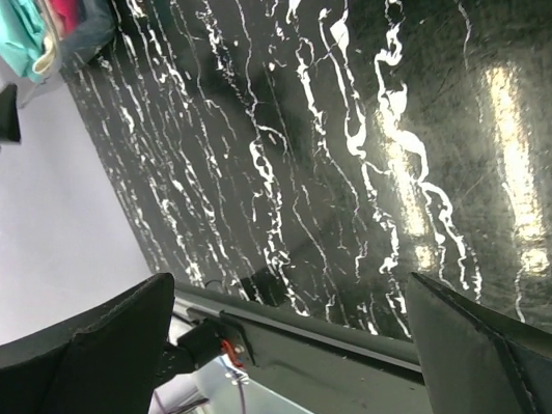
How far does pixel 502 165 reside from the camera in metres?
0.23

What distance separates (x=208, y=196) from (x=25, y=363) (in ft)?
1.51

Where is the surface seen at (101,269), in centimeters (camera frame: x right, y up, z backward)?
(-37.1, -13.3, -86.9)

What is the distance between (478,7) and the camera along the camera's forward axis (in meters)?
0.21

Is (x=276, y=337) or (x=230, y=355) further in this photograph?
(x=230, y=355)

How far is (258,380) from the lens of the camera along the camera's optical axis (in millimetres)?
638

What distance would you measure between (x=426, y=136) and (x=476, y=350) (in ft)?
0.63

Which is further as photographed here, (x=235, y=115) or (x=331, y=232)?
(x=235, y=115)

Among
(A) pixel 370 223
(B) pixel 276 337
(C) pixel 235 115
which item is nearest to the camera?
(A) pixel 370 223

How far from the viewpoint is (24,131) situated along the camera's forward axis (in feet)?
2.61

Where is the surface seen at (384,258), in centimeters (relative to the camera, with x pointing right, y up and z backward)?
(8.9, -4.3, -32.7)

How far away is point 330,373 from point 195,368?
0.26 metres

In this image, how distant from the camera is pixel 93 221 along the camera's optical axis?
0.86m

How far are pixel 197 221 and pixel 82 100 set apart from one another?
372 mm

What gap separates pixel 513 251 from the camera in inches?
9.47

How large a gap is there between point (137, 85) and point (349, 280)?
390 millimetres

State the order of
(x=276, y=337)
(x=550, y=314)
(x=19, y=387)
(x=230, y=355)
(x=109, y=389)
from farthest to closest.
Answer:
1. (x=230, y=355)
2. (x=276, y=337)
3. (x=550, y=314)
4. (x=109, y=389)
5. (x=19, y=387)

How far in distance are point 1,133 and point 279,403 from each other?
54.9 centimetres

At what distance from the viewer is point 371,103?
28.0 cm

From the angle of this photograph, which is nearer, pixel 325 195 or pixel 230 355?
pixel 325 195

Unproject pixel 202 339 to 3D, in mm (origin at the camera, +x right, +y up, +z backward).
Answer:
(-118, -215, -651)

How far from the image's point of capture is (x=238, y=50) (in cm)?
37.0

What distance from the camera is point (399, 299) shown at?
0.33m
